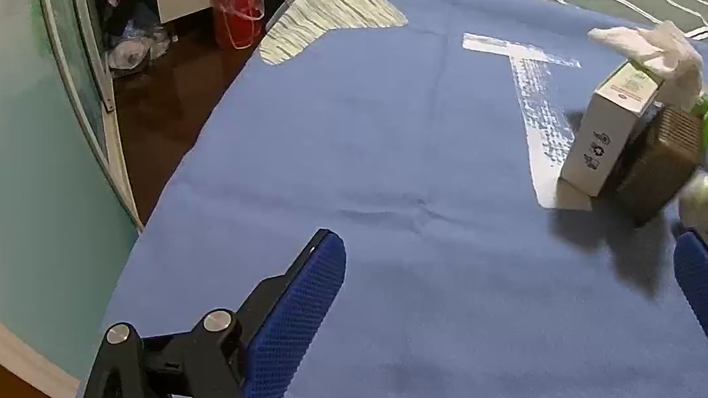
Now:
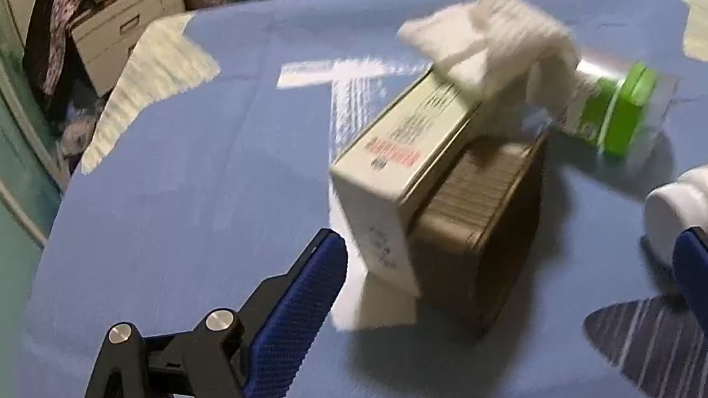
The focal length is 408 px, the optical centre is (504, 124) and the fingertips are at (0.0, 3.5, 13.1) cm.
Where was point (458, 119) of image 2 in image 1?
[654, 88]
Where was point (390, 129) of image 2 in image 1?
[620, 83]
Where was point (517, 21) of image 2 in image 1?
[684, 45]
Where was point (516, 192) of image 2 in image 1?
[702, 137]
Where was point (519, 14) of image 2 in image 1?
[684, 42]
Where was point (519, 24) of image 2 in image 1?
[685, 47]
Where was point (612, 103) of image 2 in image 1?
[707, 112]
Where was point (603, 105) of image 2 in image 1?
[703, 111]
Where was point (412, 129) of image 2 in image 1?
[632, 86]
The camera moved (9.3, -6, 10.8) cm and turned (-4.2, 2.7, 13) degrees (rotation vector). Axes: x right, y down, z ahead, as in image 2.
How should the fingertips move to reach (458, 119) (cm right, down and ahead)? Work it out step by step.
Same point in image 1: (654, 88)
Lens distortion: too large to triangulate
Depth by eye ≈ 14.4 cm
Right of the camera = (x − centre x) × depth ÷ focal length = (458 − 504) × 14.4 ÷ 408 = -1.6 cm
Down from the camera = (y − centre y) × depth ÷ focal length = (119 − 124) × 14.4 ÷ 408 = -0.2 cm
From the fingertips = (right, down, depth) − fingertips = (-1.6, -0.2, 14.4) − (0.0, 3.5, 13.1) = (-1.6, -3.7, 1.3) cm
If I closed now, would that point be between the fingertips? no
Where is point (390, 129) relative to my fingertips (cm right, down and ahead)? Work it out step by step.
Same point in image 1: (620, 83)
Lens distortion: small
With the camera's turn undone = (620, 83) rotated by (4.2, -2.7, -13) degrees = (585, 30)
Shift in x = 585 − 390 = 195 px
Pixels from centre = 585 − 504 = 81 px
Depth = (focal length × move right − pixels from centre × move ahead) ÷ shift = (408 × 9.3 − 81 × 10.8) ÷ 195 = (3794.4 − 874.8) ÷ 195 = 2919.6 ÷ 195 = 15.0 cm
Right of the camera = (x − centre x) × depth ÷ focal length = (390 − 504) × 15.0 ÷ 408 = -4.2 cm
Down from the camera = (y − centre y) × depth ÷ focal length = (129 − 124) × 15.0 ÷ 408 = 0.2 cm
From the fingertips = (right, down, depth) − fingertips = (-4.2, 0.2, 15.0) − (0.0, 3.5, 13.1) = (-4.2, -3.3, 1.9) cm
If I closed now, would that point be between the fingertips? no
